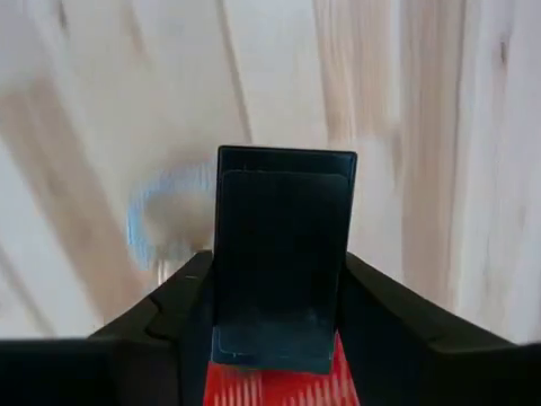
From where the picture was taken, point (443, 130) is about 22.9 cm away.
The estimated depth of point (324, 252) from the camera is 9.2 cm.
Point (455, 81) has a depth from the camera of 21.6 cm.
